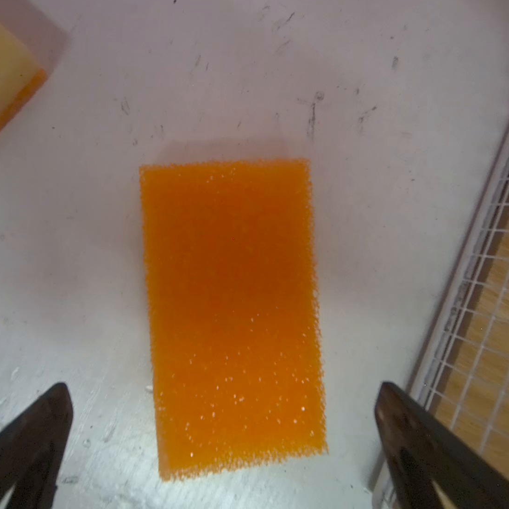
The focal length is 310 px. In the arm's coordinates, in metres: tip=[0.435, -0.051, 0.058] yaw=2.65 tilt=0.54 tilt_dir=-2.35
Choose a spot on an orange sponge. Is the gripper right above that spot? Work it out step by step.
Orange sponge: pixel (232, 308)
Where the gripper would land: (207, 367)
Offset right in the picture ≈ 0.010 m
Offset up in the picture ≈ 0.021 m
Picture right, in the arm's axes = (cos(yaw), sin(yaw)) = (cos(2.65), sin(2.65)) = (-0.882, 0.472)
Picture up, in the arm's axes = (-sin(yaw), cos(yaw)) = (-0.472, -0.882)
Move = offset right * picture right + offset up * picture up = 0.010 * (-0.882, 0.472) + 0.021 * (-0.472, -0.882) = (-0.019, -0.014) m
New position = tip + move = (0.435, -0.051) + (-0.019, -0.014) = (0.416, -0.065) m
Distance to move = sqrt((-0.019)^2 + (-0.014)^2) = 0.024 m
Lined up (within 0.02 m)? 0.024 >= 0.02, so no
